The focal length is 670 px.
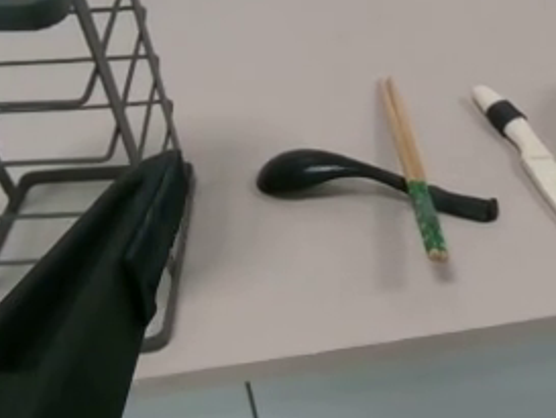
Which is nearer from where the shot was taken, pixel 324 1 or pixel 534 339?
pixel 534 339

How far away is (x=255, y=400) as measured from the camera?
16.03 inches

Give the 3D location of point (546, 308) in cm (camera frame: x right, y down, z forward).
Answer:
(15.5, 5.8, 36.6)

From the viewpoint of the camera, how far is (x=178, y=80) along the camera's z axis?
23.40 inches

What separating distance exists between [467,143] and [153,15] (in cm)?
36.0

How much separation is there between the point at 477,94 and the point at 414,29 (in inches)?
5.50

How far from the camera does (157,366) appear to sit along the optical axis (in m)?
0.372

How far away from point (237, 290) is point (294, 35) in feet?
1.049

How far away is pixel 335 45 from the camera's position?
618 mm

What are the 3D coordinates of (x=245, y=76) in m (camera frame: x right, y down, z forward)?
(-0.025, -0.115, 0.588)

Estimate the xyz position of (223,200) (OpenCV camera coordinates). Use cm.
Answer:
(-3.5, -0.6, 46.9)

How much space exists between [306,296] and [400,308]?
0.182 feet

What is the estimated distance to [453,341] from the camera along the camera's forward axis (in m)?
0.365

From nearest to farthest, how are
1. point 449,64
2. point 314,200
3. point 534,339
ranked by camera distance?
point 534,339
point 314,200
point 449,64

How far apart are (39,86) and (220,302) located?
0.302 metres

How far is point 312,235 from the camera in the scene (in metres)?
0.433

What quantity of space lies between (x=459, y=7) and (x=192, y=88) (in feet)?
0.948

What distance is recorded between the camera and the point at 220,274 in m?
0.418

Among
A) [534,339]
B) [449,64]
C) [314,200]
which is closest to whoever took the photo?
[534,339]

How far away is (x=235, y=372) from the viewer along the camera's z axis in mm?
369

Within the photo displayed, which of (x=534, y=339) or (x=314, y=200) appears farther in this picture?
(x=314, y=200)

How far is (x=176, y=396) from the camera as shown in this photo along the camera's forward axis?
0.400 meters

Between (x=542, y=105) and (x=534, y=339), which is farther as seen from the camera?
(x=542, y=105)
